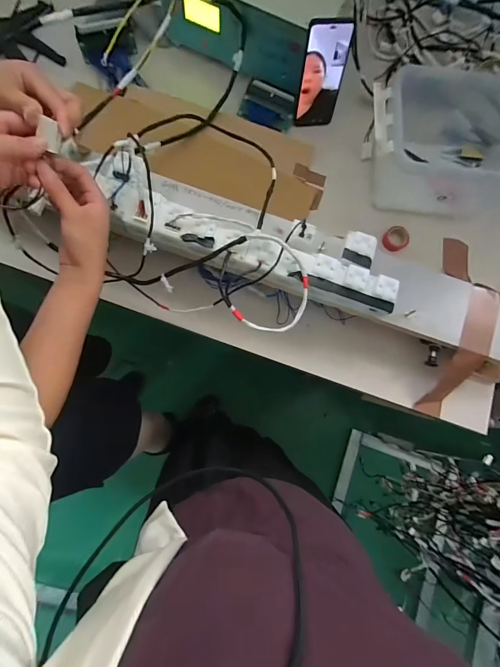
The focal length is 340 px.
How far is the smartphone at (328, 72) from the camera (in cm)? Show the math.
Opposite edges: (333, 18), (315, 126)
Real size parallel to the image plane ≈ 19.7 cm
Apparent size = sqrt((333 - 315)^2 + (126 - 18)^2) = 109 px
Depth = focal length * real size / apparent size = 340 * 19.7 / 109 = 61.4 cm
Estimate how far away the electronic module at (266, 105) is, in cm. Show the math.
Opposite edges: (242, 98), (293, 116)
Real size parallel to the image plane ≈ 10.5 cm
Apparent size = sqrt((293 - 242)^2 + (116 - 98)^2) = 54 px
Depth = focal length * real size / apparent size = 340 * 10.5 / 54 = 66.1 cm
